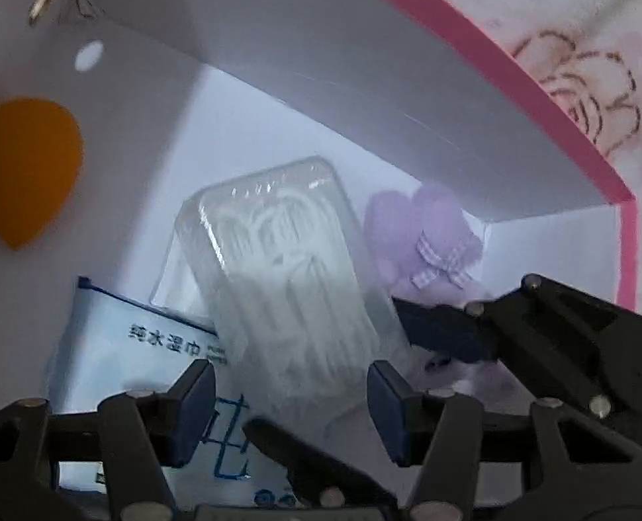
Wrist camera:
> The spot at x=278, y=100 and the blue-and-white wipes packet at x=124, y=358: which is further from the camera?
the spot at x=278, y=100
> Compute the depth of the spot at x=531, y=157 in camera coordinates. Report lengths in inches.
8.7 in
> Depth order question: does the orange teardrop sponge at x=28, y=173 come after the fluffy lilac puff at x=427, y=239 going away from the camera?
nope
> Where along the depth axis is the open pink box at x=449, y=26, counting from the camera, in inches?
6.1 in
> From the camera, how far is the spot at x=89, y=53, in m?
0.181 m
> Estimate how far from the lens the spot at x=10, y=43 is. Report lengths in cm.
12.3 cm
